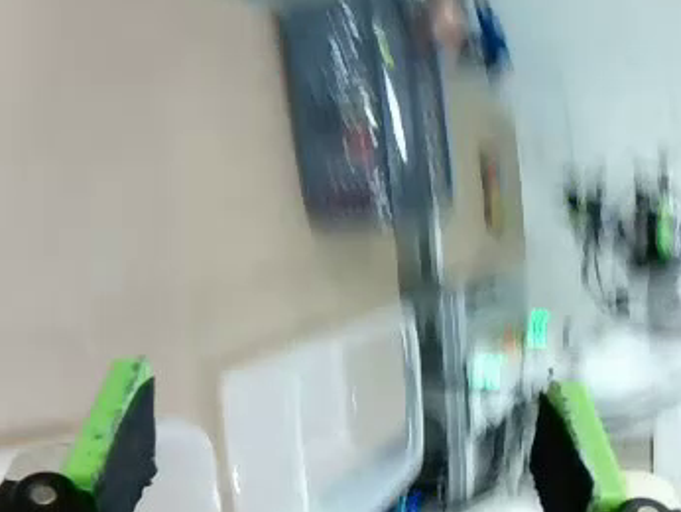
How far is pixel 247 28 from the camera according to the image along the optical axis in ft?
2.553

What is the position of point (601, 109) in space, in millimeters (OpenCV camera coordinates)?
(1016, -556, 2605)

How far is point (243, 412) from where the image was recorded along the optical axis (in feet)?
2.407

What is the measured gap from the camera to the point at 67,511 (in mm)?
98

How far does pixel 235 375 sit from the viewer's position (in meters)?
0.723

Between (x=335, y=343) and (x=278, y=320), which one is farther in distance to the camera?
(x=335, y=343)

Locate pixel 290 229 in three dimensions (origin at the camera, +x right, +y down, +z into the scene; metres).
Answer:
(-0.059, -0.031, 0.838)

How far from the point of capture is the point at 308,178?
2.792ft

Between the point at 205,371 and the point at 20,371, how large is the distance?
0.731ft

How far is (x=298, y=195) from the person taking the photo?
85.4 centimetres

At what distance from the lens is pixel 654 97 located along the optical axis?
8.183 feet

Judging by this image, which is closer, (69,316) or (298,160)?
(69,316)

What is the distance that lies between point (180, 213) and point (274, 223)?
16.8 cm

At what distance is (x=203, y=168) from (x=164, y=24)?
5.81 inches

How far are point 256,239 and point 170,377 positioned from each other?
201 millimetres

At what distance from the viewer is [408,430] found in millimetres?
1124

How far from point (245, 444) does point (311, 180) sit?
12.56 inches

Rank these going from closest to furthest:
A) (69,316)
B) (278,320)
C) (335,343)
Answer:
(69,316) → (278,320) → (335,343)

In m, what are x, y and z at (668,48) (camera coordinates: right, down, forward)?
(1.248, -0.764, 2.427)

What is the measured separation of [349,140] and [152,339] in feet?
1.139

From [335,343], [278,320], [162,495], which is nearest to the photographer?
[162,495]

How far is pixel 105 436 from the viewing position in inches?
4.62

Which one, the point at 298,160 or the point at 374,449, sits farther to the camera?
the point at 374,449
